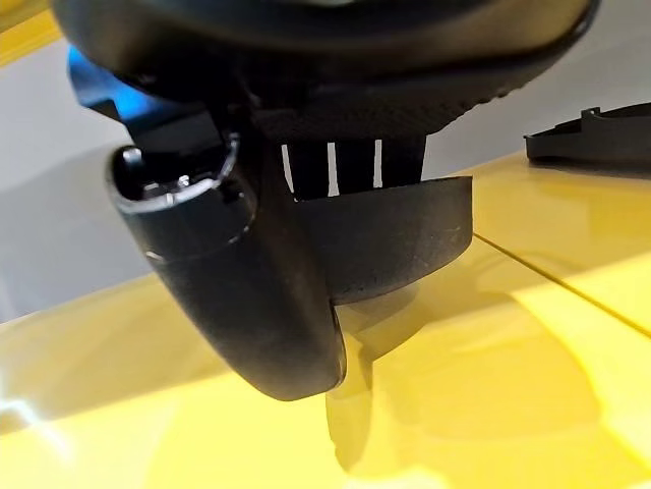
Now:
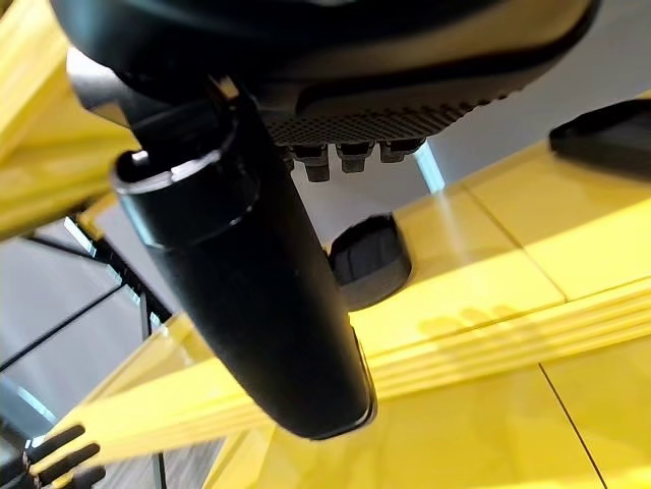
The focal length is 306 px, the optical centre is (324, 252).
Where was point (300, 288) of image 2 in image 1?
on the gripper
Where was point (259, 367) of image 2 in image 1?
on the gripper
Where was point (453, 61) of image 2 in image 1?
on the gripper
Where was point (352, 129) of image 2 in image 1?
on the gripper
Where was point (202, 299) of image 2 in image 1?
on the gripper
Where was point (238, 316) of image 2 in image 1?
on the gripper
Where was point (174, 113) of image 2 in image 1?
on the gripper
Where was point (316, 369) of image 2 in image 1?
on the gripper
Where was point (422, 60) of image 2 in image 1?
on the gripper
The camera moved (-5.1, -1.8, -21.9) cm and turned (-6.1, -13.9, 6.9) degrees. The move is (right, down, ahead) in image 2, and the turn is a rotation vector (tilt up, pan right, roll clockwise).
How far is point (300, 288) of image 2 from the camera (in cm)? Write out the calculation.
In image 1: it moves with the camera, so can't triangulate
Estimated depth ≈ 6.7 cm
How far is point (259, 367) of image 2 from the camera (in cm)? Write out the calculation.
In image 1: it moves with the camera, so can't triangulate
Estimated depth ≈ 7.2 cm
